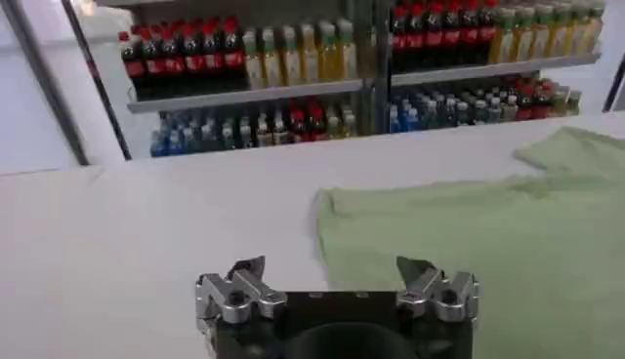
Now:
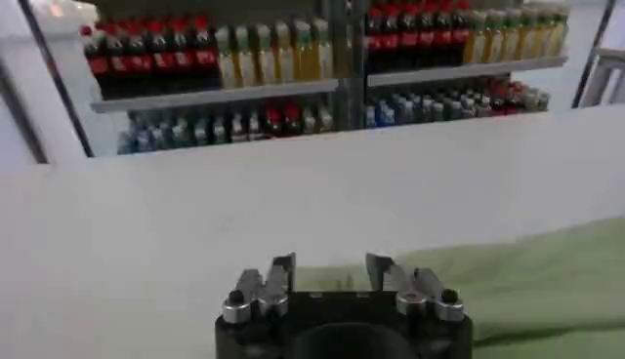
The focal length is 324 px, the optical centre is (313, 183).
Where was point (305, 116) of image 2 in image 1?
[328, 116]
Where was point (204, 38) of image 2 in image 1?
[232, 41]
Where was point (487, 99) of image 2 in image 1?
[514, 98]
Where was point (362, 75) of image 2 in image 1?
[386, 75]
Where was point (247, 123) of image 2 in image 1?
[272, 122]
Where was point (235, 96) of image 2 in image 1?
[261, 96]
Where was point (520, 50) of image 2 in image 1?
[551, 47]
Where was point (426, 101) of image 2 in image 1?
[450, 100]
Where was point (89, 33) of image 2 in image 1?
[126, 38]
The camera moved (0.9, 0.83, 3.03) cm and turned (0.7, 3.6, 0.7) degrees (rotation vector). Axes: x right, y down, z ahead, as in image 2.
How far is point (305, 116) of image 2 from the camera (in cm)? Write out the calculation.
Same point in image 1: (328, 116)
Lens distortion: small
Corrected for the turn = (328, 116) rotated by (-0.7, -3.6, -0.7) degrees = (307, 120)
Disparity in y = 120 − 116 = 4 px, too small to triangulate
Depth by eye ≈ 134.0 cm
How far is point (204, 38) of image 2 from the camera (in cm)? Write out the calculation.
Same point in image 1: (232, 41)
Lens distortion: small
Corrected for the turn = (232, 41) rotated by (-0.7, -3.6, -0.7) degrees = (209, 44)
Disparity in y = 44 − 38 = 6 px, too small to triangulate
Depth by eye ≈ 111.5 cm
